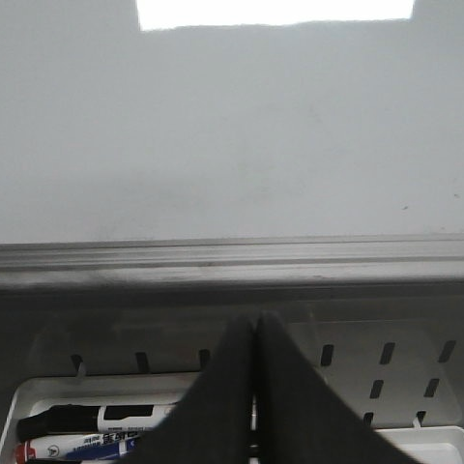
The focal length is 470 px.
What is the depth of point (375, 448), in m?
0.06
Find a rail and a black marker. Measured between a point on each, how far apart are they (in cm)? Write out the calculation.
Rail: at (253, 259), depth ≈ 19.6 cm
Black marker: at (98, 419), depth ≈ 29.2 cm
Offset in the image plane ≈ 14.2 cm
Depth offset = 29.2 − 19.6 = 9.6 cm
Total distance = √(offset in the image plane² + depth offset²) = √(14.2² + 9.6²) = 17.1 cm
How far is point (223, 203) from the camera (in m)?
0.20
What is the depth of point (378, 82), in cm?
20.8
